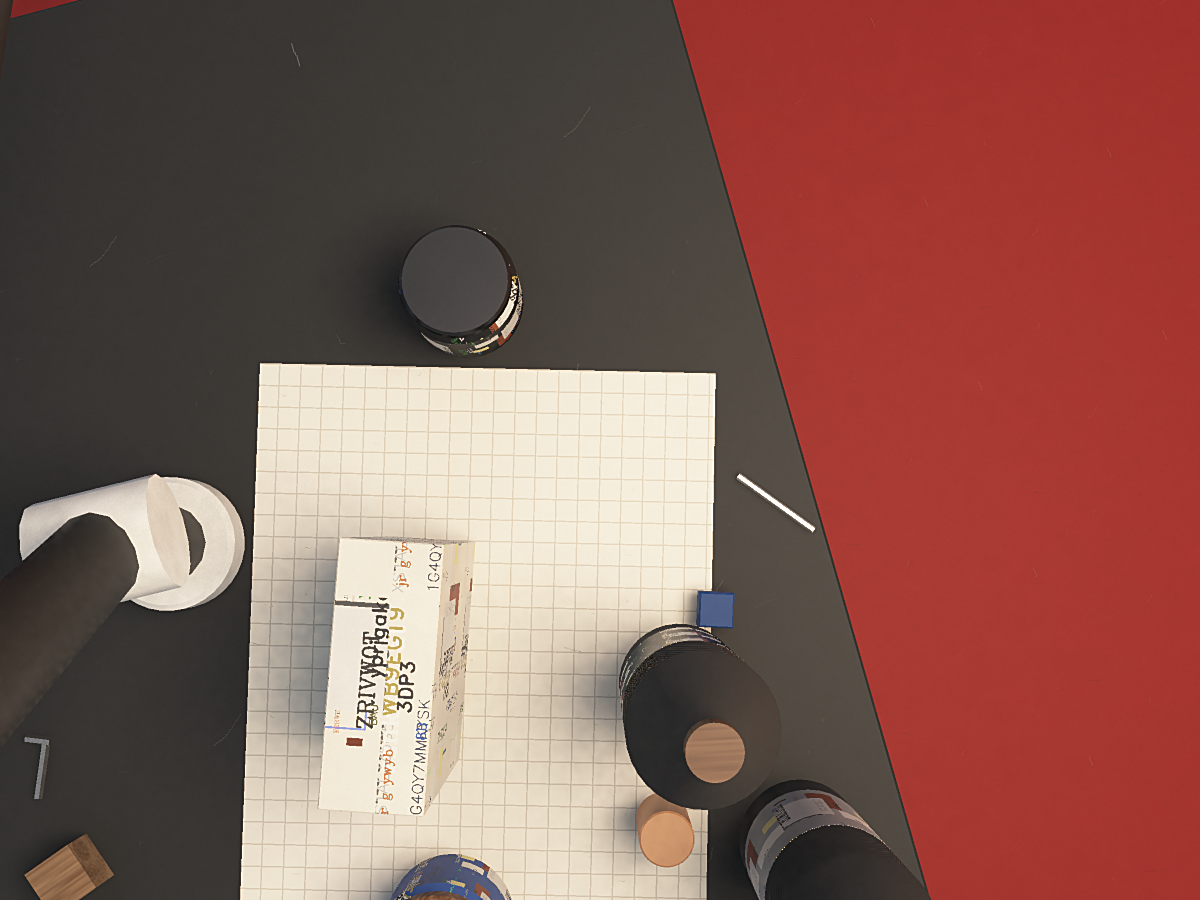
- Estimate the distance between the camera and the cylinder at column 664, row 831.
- 93.1 cm.
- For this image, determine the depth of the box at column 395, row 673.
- 80.1 cm.
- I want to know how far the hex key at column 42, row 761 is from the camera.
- 99.7 cm.
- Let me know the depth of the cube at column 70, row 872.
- 96.2 cm.
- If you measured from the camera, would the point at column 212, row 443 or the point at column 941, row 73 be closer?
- The point at column 212, row 443.
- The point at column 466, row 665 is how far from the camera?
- 100.6 cm.
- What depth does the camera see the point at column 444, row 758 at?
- 89.5 cm.
